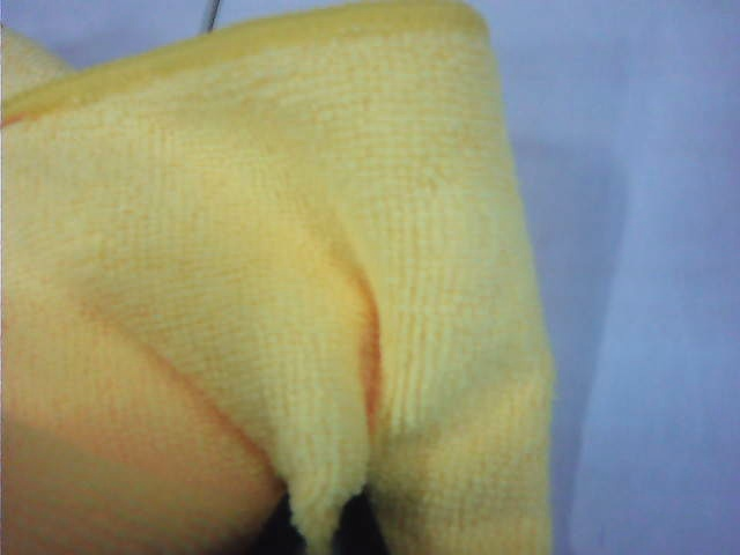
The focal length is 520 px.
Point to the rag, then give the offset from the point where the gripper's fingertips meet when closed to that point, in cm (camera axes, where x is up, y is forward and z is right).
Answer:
[290,290], offset (3.4, 1.2, -0.9)

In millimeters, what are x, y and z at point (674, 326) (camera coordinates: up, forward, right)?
(-12, 121, 68)

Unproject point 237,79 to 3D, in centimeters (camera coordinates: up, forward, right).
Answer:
(4.1, 11.1, -2.9)

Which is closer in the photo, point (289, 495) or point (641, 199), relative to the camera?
point (289, 495)

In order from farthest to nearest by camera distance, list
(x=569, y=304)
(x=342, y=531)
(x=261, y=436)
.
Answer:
1. (x=569, y=304)
2. (x=261, y=436)
3. (x=342, y=531)

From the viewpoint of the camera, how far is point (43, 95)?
12.0 centimetres

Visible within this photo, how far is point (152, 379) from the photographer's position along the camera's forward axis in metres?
0.113

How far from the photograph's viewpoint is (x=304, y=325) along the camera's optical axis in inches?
4.09

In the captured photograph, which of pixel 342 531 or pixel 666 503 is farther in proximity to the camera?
pixel 666 503

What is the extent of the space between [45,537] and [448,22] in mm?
129

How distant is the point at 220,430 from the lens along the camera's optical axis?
10.8cm

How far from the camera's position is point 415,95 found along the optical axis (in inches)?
3.96

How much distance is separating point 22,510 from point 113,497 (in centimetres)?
1.9

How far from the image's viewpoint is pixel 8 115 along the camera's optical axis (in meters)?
0.121

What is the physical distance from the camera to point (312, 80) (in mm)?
104

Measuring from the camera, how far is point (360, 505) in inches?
3.34

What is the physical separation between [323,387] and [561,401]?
0.185 feet

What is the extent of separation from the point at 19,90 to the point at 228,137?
0.192 feet
